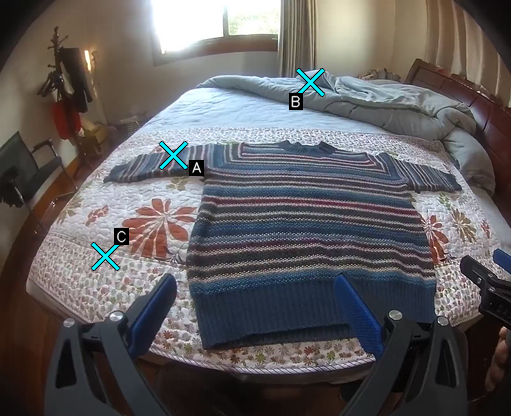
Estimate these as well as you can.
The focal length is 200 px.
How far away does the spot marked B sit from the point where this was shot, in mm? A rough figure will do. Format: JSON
{"answer_mm": 1099}

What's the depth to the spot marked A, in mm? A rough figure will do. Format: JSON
{"answer_mm": 556}

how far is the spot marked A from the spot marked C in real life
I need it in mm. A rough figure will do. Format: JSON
{"answer_mm": 373}

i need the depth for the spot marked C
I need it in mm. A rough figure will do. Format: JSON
{"answer_mm": 306}

